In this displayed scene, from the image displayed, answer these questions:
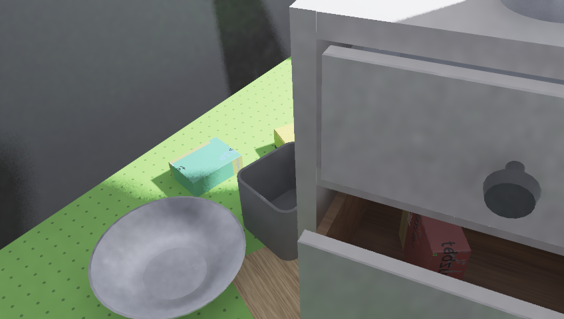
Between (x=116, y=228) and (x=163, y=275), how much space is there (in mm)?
86

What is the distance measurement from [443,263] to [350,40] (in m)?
0.18

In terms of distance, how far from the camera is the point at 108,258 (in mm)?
581

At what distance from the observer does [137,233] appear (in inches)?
24.32

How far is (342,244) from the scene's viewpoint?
317 millimetres

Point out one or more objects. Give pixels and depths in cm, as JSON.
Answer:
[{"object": "box", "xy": [205, 166], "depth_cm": 70.4}, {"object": "bowl", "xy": [167, 258], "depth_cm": 60.8}]

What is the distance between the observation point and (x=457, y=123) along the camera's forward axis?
0.860 feet

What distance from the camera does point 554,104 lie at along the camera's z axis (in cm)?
23.3

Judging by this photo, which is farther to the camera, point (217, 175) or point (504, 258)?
point (217, 175)

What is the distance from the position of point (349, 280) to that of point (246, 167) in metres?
0.31

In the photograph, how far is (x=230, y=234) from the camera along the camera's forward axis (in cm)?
60.2

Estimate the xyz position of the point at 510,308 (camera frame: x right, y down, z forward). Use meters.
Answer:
(0.131, 0.086, 0.274)

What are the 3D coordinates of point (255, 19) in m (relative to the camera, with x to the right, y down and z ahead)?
(-0.060, -0.314, 1.069)

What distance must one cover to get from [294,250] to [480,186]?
13.37 inches

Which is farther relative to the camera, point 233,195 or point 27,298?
point 233,195

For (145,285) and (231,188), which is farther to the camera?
(231,188)

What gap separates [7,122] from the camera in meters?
0.71

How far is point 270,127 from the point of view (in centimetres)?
82.3
